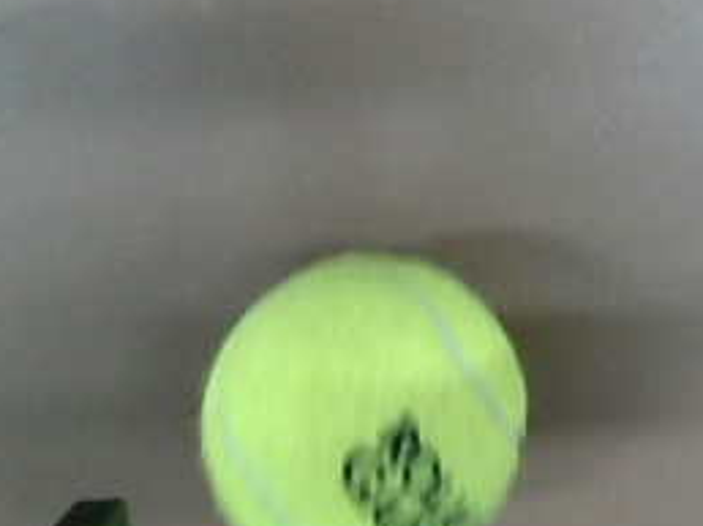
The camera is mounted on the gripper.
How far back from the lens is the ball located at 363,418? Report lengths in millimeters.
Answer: 217 mm from the camera.
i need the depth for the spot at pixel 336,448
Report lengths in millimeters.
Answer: The spot at pixel 336,448 sits about 217 mm away.
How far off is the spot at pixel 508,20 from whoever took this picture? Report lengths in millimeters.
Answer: The depth is 245 mm.
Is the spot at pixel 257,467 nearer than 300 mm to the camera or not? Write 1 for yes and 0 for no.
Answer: 1
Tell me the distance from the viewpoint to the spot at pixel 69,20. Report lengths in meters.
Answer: Around 0.27 m.
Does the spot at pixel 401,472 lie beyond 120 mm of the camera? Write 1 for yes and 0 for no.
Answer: 1
